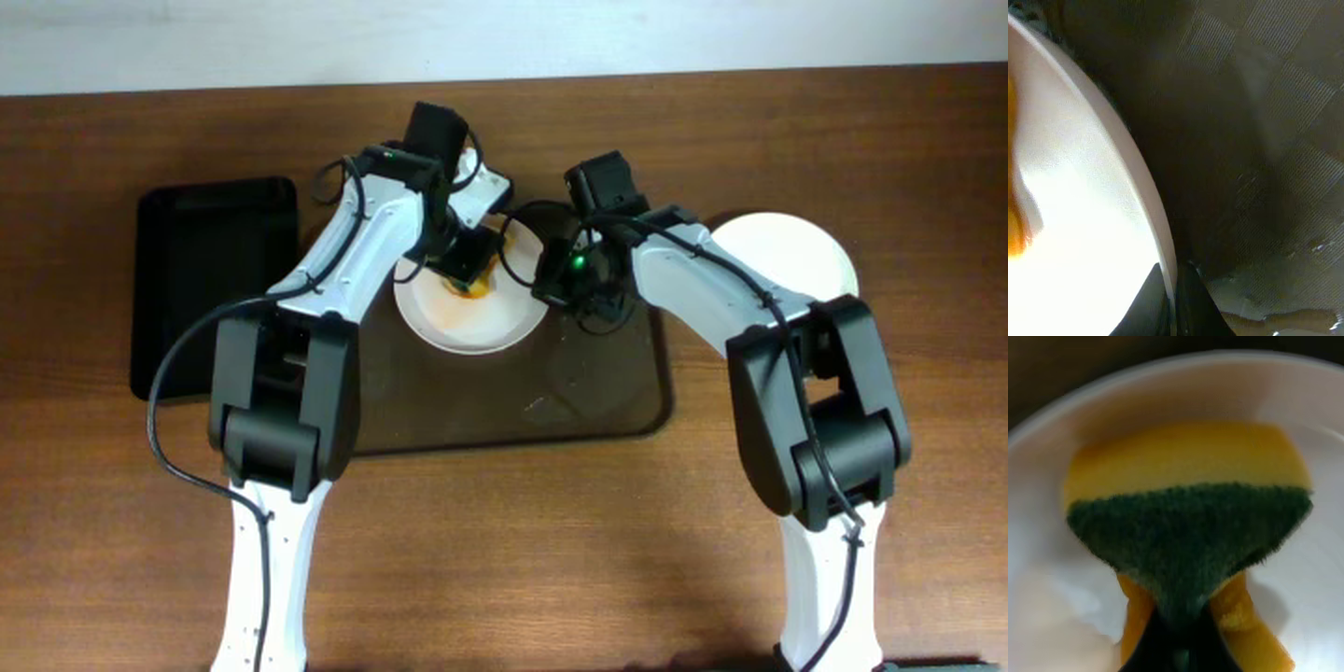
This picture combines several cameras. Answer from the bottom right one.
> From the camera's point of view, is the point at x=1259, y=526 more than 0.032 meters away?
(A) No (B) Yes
B
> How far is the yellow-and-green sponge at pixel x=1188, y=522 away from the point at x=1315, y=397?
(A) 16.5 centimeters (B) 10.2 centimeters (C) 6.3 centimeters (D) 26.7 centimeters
C
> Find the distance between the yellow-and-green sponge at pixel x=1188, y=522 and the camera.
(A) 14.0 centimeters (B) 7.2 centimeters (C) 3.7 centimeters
B
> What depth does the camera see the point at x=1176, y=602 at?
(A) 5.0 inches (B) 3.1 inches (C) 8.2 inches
B
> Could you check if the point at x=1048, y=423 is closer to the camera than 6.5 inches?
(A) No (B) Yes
B
